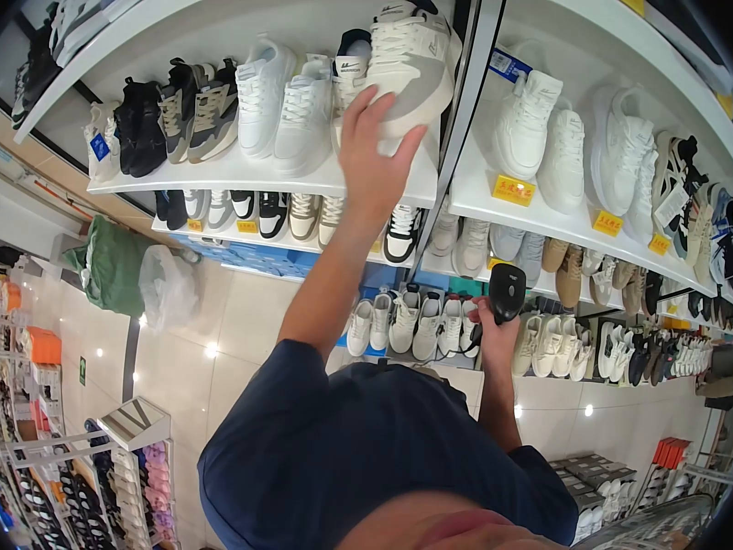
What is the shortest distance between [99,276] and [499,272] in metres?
1.733

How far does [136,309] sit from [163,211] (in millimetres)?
888

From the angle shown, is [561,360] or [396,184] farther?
[561,360]

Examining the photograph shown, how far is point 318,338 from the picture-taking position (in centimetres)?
38.4

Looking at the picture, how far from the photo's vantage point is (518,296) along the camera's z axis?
0.399m

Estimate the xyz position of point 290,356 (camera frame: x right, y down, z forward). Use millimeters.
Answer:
(-104, 113, 368)

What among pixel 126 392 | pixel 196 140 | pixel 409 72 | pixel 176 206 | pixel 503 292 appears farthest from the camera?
pixel 126 392

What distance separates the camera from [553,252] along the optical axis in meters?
0.757

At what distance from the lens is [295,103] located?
416 mm

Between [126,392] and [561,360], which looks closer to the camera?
[561,360]

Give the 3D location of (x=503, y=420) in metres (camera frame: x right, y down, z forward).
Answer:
(0.238, 0.247, 0.396)

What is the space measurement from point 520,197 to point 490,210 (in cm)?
6.4

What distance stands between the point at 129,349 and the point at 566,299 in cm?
277.8

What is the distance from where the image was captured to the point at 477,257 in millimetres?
774

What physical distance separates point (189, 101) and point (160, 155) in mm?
150

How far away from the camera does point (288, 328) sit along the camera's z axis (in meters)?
0.382

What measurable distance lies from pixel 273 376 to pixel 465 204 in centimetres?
40.4

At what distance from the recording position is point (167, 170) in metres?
0.529

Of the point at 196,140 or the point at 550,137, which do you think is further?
the point at 196,140

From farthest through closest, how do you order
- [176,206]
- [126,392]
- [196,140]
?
[126,392] → [176,206] → [196,140]

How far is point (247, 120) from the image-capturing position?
431 mm

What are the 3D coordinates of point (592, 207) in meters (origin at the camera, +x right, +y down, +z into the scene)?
(0.460, -0.138, 0.422)

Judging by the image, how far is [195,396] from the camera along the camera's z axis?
1558 mm
